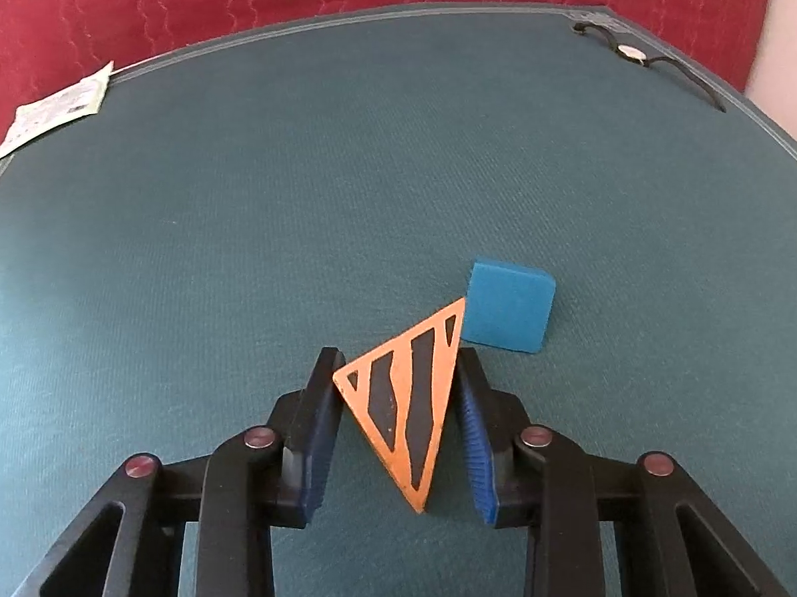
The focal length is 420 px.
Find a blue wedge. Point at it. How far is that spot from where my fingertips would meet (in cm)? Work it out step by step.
Where the fingertips would meet: pixel (403, 361), depth ≈ 13.1 cm
Blue wedge: pixel (507, 304), depth ≈ 13.9 cm
Ahead = object depth - fingertip depth = 13.9 - 13.1 = 0.8 cm
Right of the fingertips ≈ 3.6 cm
Down from the fingertips ≈ -1.7 cm
Straight-line distance = √(ahead² + right² + down²) = √(0.8² + 3.6² + (-1.7)²) = 4.1 cm
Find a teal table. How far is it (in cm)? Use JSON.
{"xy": [200, 251], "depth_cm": 17.5}
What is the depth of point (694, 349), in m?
0.137
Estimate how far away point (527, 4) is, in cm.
43.2
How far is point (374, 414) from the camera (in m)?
0.094
